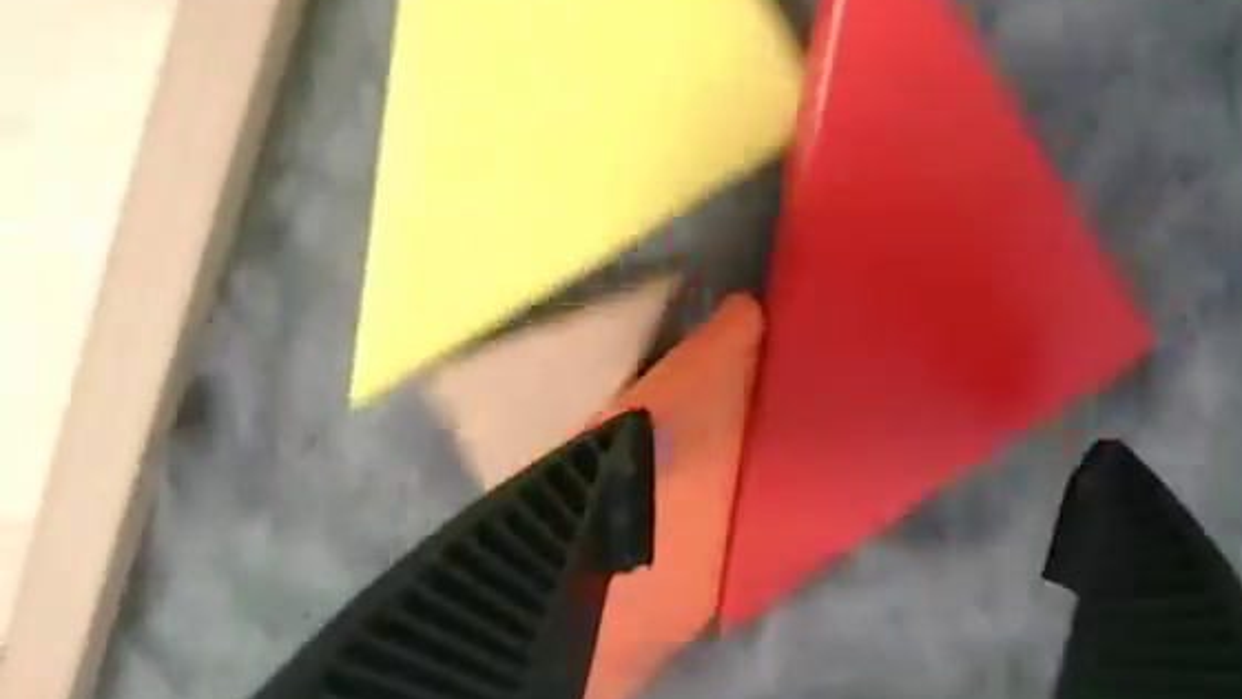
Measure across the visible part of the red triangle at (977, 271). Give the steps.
Real size ~ 4.5 cm
Opposite edges: (775, 241), (1129, 295)
Size in the image = sqrt((1129 - 775)**2 + (295 - 241)**2) = 358 px
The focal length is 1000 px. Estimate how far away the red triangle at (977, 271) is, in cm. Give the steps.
Distance from the camera = focal length * real size / size in the image = 1000 * 4.5 / 358 = 12.6 cm
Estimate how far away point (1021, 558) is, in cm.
14.2
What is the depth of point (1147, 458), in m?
0.137
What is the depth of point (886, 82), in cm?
11.0
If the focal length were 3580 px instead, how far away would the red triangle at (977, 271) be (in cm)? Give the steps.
Distance from the camera = focal length * real size / size in the image = 3580 * 4.5 / 358 = 45.0 cm
